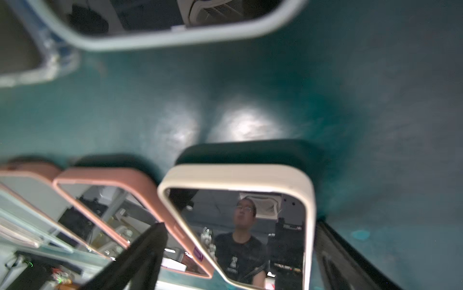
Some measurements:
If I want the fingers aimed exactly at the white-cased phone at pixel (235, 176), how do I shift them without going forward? The offset is 0.0 cm left and 4.5 cm up.
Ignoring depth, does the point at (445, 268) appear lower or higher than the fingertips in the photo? The point at (445, 268) is lower in the photo.
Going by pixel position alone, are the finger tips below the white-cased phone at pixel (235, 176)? Yes.
